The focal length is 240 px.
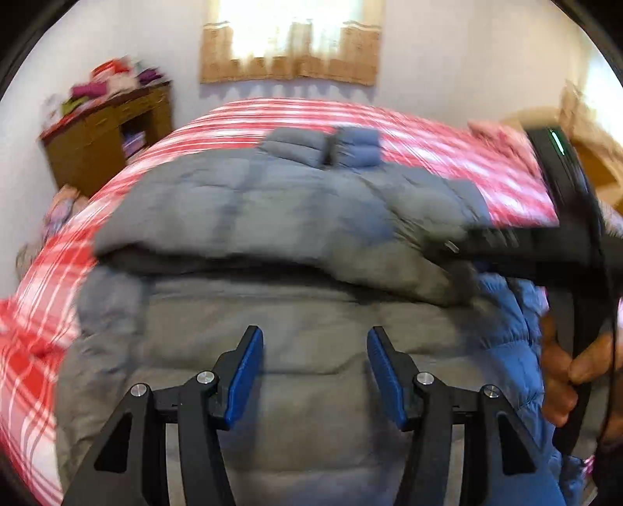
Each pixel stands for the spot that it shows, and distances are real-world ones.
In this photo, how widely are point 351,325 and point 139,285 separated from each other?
147mm

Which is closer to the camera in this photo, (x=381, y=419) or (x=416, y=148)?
(x=381, y=419)

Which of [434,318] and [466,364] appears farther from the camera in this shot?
[434,318]

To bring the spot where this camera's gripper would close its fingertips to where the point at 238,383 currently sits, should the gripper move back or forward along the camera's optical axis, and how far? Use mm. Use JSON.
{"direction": "back", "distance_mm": 58}

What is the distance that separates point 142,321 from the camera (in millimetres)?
120

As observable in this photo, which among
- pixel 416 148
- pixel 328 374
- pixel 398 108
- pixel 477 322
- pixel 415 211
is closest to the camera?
pixel 328 374

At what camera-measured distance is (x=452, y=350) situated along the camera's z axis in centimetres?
12.8

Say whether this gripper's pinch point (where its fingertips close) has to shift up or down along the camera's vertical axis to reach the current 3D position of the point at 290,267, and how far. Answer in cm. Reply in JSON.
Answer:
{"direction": "up", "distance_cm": 3.4}

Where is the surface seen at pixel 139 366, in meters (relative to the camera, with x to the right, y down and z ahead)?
(-0.101, 0.057, 0.102)

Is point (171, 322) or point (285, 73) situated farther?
point (285, 73)

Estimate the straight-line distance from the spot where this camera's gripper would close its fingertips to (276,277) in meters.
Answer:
0.046

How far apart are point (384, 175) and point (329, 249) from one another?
184 mm

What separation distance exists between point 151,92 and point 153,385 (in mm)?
2069

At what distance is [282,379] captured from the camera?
0.370 feet

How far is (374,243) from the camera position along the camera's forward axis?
16.3 centimetres

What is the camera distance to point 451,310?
0.497ft

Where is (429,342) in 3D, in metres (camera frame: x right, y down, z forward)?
(0.072, 0.047, 0.132)

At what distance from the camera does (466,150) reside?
61.8 cm

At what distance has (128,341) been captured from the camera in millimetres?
109

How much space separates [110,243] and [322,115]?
0.744 meters

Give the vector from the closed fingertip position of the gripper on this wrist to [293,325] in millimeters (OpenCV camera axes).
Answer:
(-12, -2, 4)

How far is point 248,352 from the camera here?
3.53 inches

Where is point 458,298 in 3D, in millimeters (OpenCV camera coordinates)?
(107, 23, 153)

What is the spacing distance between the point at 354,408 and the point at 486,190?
51.2 cm

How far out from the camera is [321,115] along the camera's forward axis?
67.1 centimetres

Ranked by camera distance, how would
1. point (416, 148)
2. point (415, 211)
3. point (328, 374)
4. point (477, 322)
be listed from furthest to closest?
point (416, 148) > point (415, 211) > point (477, 322) > point (328, 374)

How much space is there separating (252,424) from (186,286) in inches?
3.82
